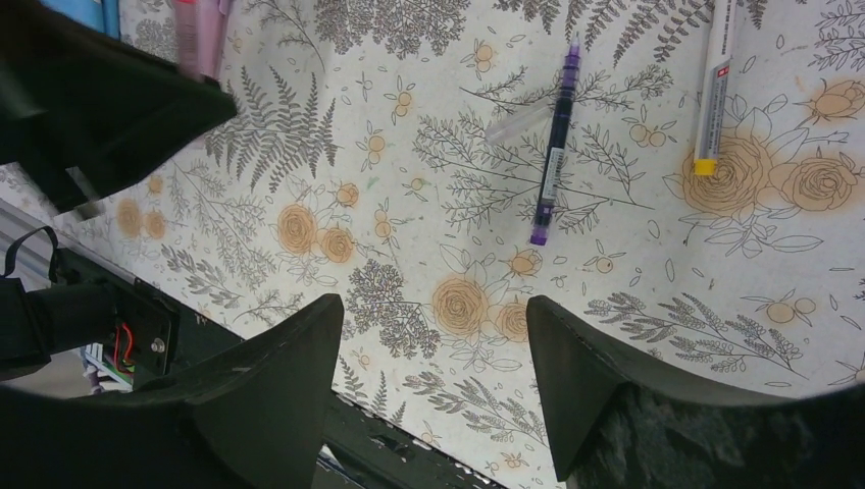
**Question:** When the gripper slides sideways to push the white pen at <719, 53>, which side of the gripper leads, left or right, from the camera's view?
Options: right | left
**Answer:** right

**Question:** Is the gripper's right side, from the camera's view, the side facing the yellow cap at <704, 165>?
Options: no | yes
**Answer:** yes

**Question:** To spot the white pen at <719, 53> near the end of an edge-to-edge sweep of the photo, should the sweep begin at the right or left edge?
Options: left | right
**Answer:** left

